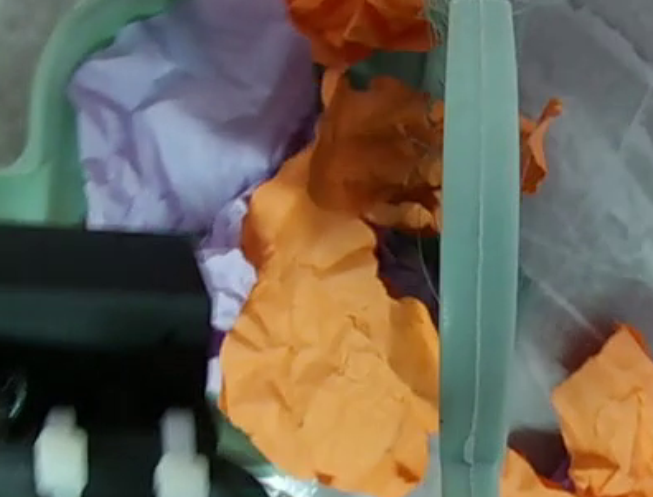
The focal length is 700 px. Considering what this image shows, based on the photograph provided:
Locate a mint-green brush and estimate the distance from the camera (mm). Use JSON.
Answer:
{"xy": [479, 284], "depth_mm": 81}

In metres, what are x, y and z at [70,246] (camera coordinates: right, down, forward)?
(-0.040, -0.001, 0.103)

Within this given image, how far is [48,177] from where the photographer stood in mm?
182

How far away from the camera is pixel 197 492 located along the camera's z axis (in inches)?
3.31

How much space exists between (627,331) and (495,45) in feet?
0.492

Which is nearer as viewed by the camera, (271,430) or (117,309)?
(117,309)

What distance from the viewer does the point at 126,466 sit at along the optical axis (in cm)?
8.5

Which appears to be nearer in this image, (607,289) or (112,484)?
(112,484)

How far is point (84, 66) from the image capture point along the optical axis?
0.191 m

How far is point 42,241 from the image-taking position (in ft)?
0.336

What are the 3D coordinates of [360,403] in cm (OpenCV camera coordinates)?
(0.9, 4.3, 19.4)

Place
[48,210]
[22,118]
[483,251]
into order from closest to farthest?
[483,251]
[48,210]
[22,118]

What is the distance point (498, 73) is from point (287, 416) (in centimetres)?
13.4

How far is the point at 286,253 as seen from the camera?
18.2 cm

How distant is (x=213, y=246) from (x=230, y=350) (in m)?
0.029

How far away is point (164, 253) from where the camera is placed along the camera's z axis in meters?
0.106

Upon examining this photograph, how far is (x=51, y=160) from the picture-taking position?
184 millimetres

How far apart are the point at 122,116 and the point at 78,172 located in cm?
2.1
